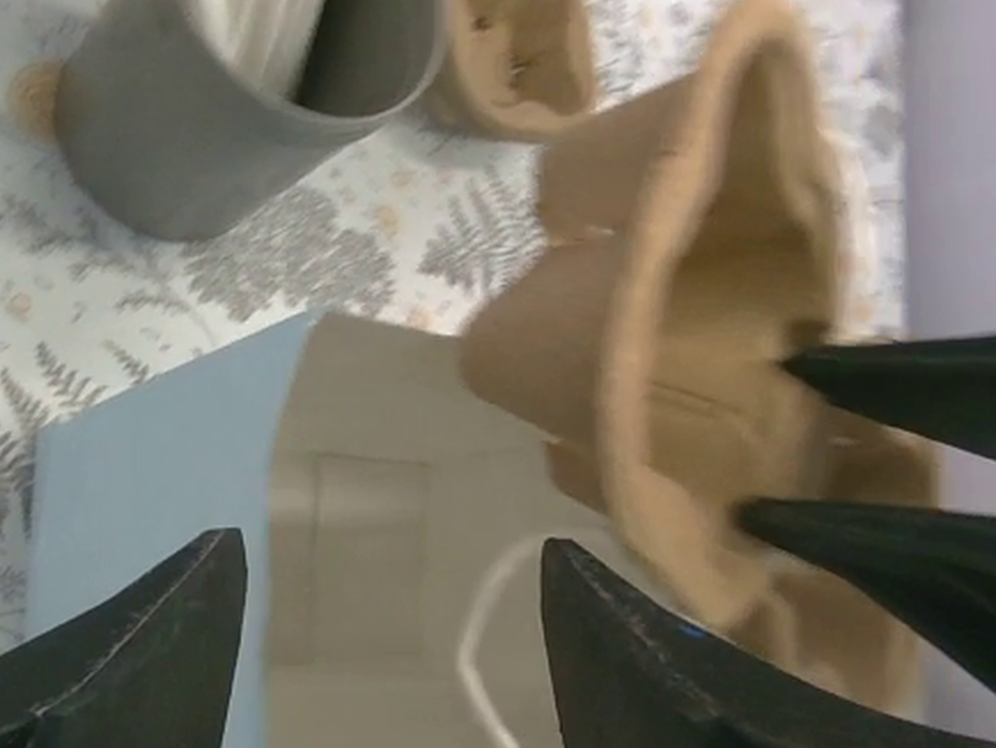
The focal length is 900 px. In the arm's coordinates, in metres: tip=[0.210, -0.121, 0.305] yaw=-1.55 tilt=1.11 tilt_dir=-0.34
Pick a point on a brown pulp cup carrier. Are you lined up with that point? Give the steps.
Brown pulp cup carrier: at (632, 326)
Going straight down, the gripper lands at: (7, 555)
Offset right in the picture ≈ 0.011 m
Offset up in the picture ≈ 0.032 m
Picture right, in the arm's axes = (cos(yaw), sin(yaw)) = (cos(-1.55), sin(-1.55)) = (0.021, -1.000)
Picture up, in the arm's axes = (-sin(yaw), cos(yaw)) = (1.000, 0.021)
Move = offset right × picture right + offset up × picture up = 0.011 × (0.021, -1.000) + 0.032 × (1.000, 0.021) = (0.032, -0.010) m
New position = tip + move = (0.210, -0.121) + (0.032, -0.010) = (0.242, -0.131) m
Distance to move = √(0.032² + (-0.010)²) = 0.034 m
Lined up (within 0.02 m)? 0.034 ≥ 0.02, so no
